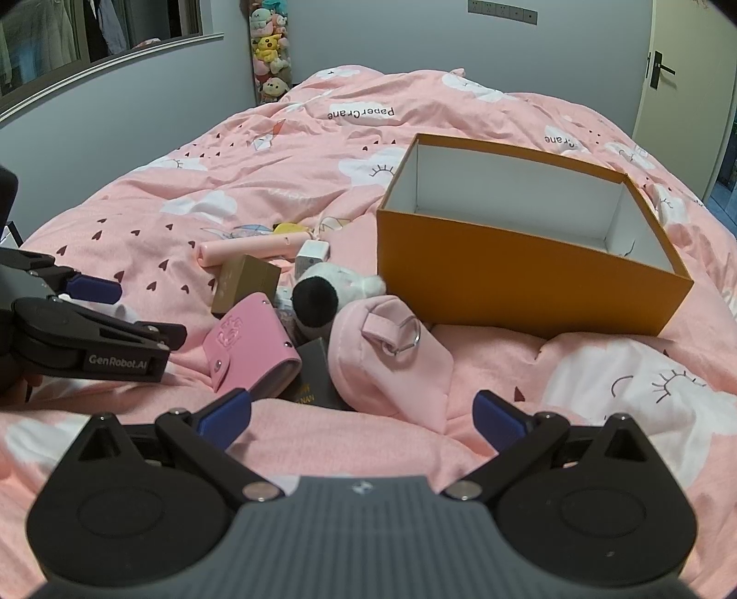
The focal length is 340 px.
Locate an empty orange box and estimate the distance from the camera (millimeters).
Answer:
[507, 277], 281 millimeters

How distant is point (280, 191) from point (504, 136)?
0.592 meters

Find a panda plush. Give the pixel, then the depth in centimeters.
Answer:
[323,295], 27.6 centimeters

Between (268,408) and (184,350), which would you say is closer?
(268,408)

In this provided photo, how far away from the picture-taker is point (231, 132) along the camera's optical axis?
30.92 inches

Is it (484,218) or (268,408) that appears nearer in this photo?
(268,408)

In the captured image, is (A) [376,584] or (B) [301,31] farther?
(B) [301,31]

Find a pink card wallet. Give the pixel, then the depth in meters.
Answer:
(251, 343), 0.276 meters

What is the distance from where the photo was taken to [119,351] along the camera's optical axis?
0.453ft

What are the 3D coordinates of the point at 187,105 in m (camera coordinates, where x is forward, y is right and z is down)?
(1.542, -1.011, -1.169)

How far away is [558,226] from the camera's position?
1.436ft

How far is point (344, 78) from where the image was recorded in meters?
1.070

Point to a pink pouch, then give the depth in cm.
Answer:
(387, 360), 24.4 cm

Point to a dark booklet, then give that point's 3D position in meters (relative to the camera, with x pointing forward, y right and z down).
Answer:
(313, 373), at (0.264, -0.038, 0.050)

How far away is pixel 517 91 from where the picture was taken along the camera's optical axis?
1693mm

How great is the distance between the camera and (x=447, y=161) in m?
0.432

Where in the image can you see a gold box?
(244, 286)

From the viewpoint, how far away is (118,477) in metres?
0.050

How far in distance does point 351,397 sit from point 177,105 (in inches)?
79.00

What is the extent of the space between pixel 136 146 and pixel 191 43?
745 millimetres

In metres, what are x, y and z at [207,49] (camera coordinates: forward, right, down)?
(1.501, -0.947, -1.582)

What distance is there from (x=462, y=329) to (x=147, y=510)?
32.0 cm

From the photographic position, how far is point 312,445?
0.180 meters
